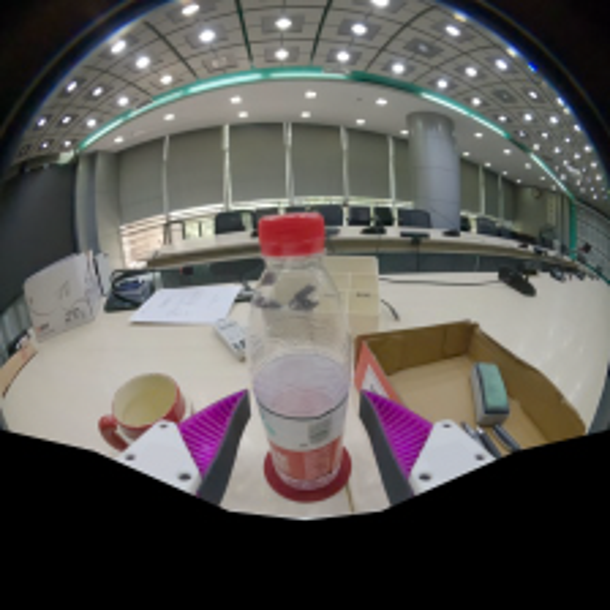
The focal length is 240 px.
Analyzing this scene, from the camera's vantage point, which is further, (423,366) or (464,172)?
(464,172)

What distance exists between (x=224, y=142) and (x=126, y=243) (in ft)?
10.233

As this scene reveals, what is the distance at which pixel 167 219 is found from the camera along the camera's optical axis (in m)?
4.253

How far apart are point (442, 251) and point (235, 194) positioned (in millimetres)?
4272

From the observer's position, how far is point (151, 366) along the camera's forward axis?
13.90 inches

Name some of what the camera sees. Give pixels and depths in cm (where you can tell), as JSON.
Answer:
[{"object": "red screw cap", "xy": [292, 235]}, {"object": "small pink ceramic cup", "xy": [142, 409], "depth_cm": 15.5}, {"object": "open brown cardboard box", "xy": [469, 374], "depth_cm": 29.7}, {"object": "pale round tabletop", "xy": [83, 377]}]

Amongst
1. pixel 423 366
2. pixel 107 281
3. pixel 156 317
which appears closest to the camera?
pixel 423 366

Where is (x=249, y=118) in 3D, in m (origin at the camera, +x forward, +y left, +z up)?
(3.619, 1.168, 3.774)

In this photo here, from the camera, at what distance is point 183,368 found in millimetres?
354

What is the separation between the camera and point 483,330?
1.020 ft

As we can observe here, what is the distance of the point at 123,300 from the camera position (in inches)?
24.03

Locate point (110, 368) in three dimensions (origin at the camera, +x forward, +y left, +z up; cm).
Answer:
(32.7, 38.3, -12.8)

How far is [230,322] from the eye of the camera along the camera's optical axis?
455 millimetres

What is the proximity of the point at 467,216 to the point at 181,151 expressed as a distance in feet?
24.570

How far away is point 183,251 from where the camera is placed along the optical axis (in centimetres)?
162.4

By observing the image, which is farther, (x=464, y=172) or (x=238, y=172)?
(x=464, y=172)

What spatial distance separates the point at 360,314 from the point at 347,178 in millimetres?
5531

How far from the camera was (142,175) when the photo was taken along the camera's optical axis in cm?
363.8
